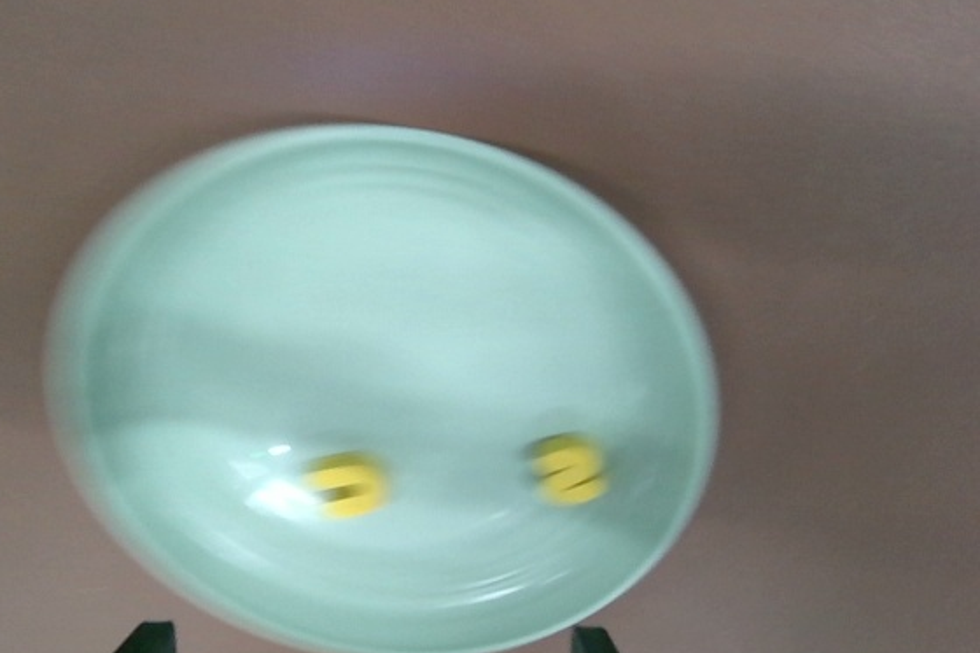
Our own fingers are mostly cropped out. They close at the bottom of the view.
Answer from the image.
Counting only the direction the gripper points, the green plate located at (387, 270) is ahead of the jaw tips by 4.6 centimetres.
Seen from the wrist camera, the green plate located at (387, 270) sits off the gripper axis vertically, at 9.2 centimetres up.
